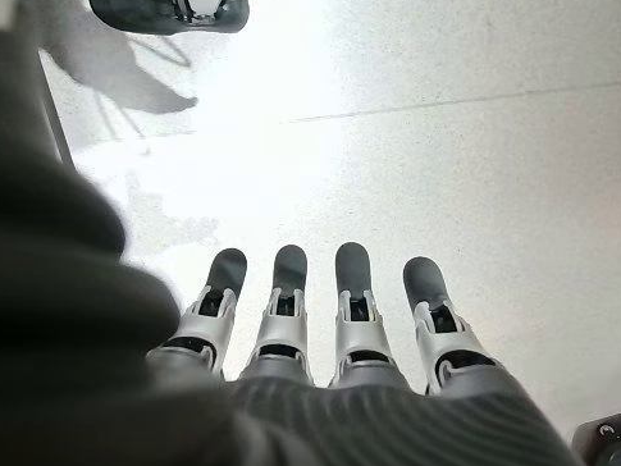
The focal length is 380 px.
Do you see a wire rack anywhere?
no
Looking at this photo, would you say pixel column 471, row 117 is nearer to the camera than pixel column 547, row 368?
yes
